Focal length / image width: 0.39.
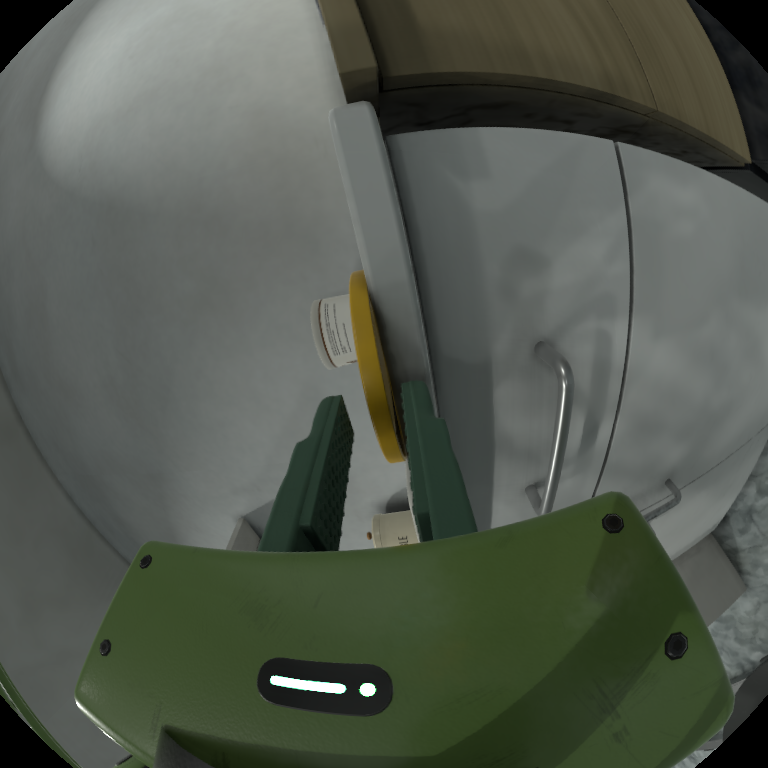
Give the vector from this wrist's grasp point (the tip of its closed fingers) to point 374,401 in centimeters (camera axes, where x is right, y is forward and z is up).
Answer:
(-0.1, -2.2, -0.2)

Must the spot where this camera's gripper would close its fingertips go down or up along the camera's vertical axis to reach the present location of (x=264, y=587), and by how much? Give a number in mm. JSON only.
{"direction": "down", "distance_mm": 29}

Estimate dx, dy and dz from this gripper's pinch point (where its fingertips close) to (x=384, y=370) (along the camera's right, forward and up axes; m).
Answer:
(0.004, 0.066, 0.015)

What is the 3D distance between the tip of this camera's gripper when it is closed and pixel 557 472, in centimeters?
13.2

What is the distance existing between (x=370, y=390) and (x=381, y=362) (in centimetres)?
7.9

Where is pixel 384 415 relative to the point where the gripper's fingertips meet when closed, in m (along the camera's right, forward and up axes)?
(0.004, -0.020, -0.008)

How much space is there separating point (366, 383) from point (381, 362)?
79 millimetres

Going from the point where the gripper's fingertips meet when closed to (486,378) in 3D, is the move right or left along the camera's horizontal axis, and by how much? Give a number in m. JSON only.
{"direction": "right", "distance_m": 0.068}

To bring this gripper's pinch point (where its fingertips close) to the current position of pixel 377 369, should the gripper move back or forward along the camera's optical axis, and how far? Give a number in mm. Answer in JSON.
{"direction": "back", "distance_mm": 25}

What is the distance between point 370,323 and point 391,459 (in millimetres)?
70

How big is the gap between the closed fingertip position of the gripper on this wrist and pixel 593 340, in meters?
0.153

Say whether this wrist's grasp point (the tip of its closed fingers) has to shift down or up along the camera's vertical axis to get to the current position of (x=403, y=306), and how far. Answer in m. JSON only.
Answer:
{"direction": "up", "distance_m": 0.041}

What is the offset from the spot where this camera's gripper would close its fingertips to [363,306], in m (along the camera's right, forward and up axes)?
(-0.006, -0.020, 0.039)

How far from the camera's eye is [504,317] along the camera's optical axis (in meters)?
0.164

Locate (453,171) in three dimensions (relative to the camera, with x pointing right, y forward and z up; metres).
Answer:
(0.037, 0.128, 0.113)

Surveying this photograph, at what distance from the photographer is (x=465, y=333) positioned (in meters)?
0.169

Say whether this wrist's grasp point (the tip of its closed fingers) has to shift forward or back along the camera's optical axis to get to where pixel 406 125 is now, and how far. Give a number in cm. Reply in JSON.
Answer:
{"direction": "forward", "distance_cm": 1.9}

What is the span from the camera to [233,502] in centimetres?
75.0

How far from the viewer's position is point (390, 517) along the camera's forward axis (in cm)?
66.9

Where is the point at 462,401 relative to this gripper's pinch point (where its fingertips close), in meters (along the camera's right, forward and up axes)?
(0.054, 0.043, -0.006)
